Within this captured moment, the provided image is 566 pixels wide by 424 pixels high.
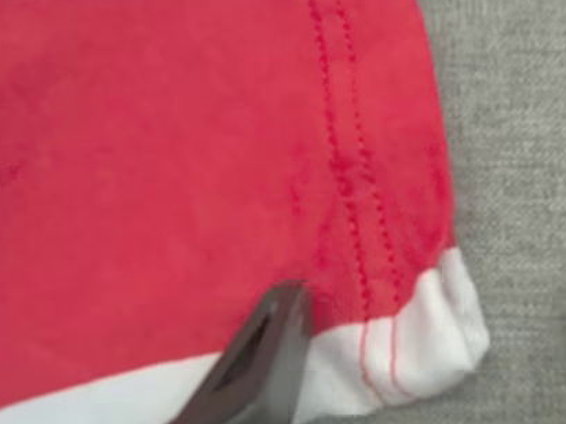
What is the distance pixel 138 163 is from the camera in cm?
12.1

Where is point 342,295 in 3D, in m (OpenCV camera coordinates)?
(0.008, 0.012, 0.101)

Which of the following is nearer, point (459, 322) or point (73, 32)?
point (459, 322)

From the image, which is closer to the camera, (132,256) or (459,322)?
(459,322)

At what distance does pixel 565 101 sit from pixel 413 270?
0.038m

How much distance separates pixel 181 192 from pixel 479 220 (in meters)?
0.049

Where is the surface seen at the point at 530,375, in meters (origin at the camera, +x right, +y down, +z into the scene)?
(0.035, 0.023, 0.091)

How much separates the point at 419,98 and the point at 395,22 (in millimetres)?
16

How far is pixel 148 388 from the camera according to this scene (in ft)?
0.351

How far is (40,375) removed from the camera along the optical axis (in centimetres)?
11.3

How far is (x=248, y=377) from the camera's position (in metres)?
0.088

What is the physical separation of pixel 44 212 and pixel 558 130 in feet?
0.280

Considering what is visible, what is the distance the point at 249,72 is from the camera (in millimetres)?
120

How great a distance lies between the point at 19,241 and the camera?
121 millimetres

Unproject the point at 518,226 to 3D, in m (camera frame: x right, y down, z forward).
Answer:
(0.035, 0.002, 0.099)

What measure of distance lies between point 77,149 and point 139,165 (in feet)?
0.039

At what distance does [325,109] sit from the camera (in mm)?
113

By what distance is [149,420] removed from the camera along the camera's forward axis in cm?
10.5

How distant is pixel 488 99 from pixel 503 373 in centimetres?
4.4

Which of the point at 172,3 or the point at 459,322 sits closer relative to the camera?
the point at 459,322

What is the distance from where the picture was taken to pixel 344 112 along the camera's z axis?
0.365 feet
